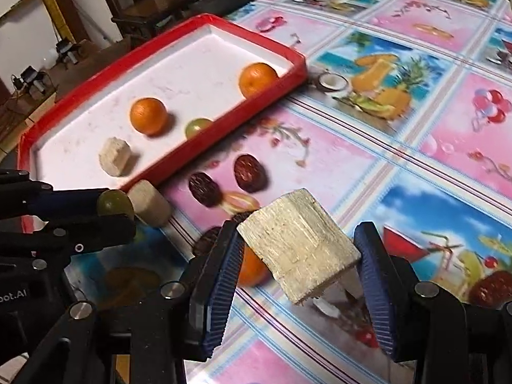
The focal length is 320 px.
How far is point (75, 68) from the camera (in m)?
1.105
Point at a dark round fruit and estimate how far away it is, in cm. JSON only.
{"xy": [203, 187], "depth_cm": 22.0}
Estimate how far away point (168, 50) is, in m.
0.381
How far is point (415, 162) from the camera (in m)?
0.227
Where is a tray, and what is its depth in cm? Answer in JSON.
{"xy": [191, 65], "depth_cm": 35.5}
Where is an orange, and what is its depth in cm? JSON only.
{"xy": [258, 74], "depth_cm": 27.1}
